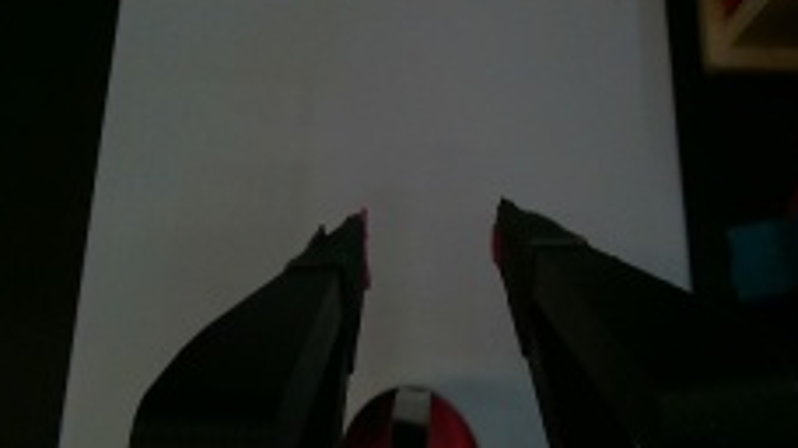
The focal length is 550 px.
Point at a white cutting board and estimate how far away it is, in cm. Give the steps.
Pixel: (418, 29)
Endpoints: (104, 153), (683, 234)
Size in pixels = sqrt((683 - 104)^2 + (234 - 153)^2) = 585 px
Real size ≈ 25.4 cm
Depth = focal length * real size / size in pixels = 550 * 25.4 / 585 = 23.9 cm
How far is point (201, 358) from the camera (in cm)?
8.2
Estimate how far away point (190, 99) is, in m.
0.250
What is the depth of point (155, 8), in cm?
26.1
